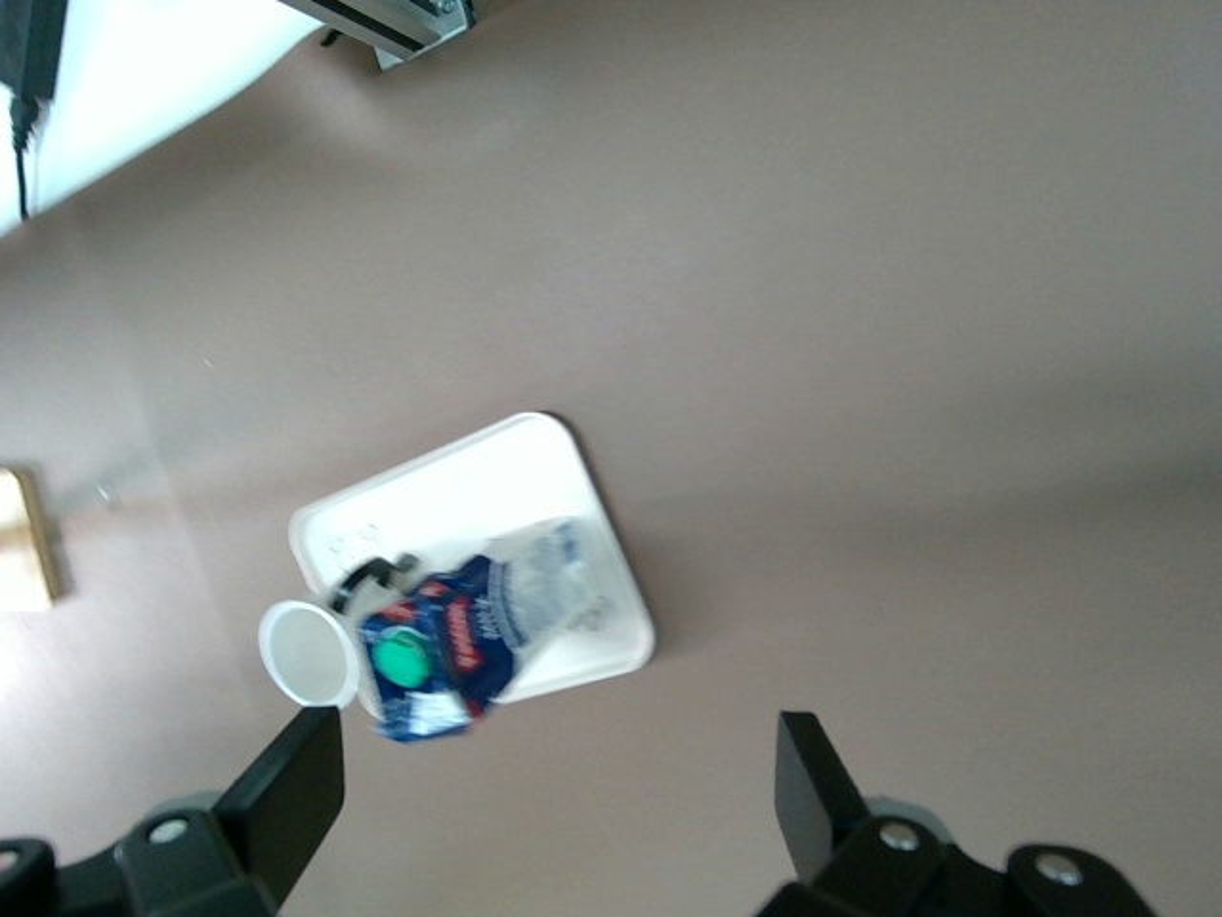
Would a gripper nudging the cup straight to the image's closest side edge push it left or right?
A: right
B: left
Answer: B
Moving straight at a fixed speed, which of the green cap at pixel (401,658) or the cup would take the camera fewer seconds to touch?
A: the green cap
B: the cup
Answer: A
